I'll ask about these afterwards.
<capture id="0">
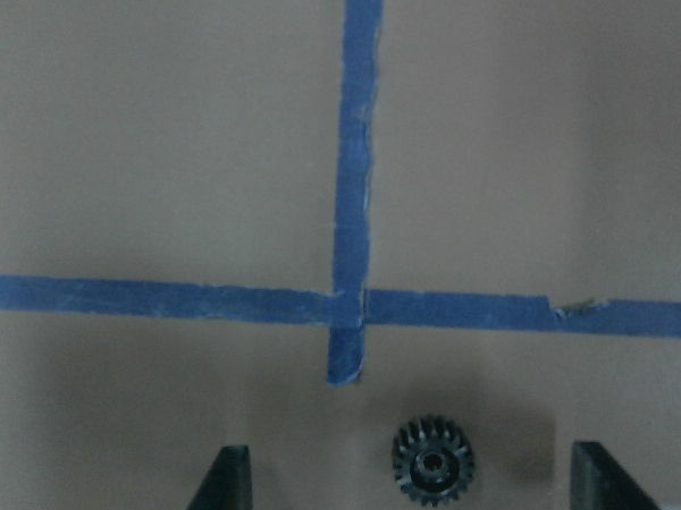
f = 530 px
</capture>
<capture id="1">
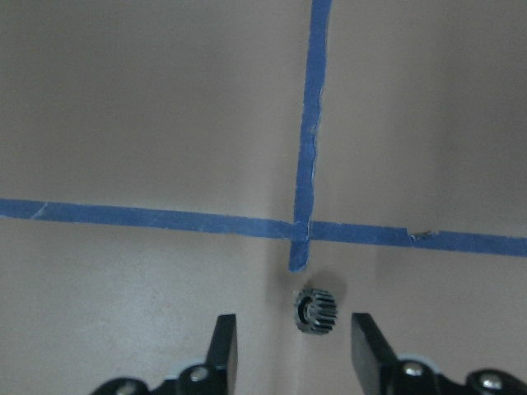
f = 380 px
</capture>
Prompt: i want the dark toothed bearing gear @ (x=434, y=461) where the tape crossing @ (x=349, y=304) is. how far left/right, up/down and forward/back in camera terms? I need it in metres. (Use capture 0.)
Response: left by 0.023 m, up by 0.044 m, forward by 0.001 m

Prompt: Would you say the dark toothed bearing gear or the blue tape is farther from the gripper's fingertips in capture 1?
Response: the blue tape

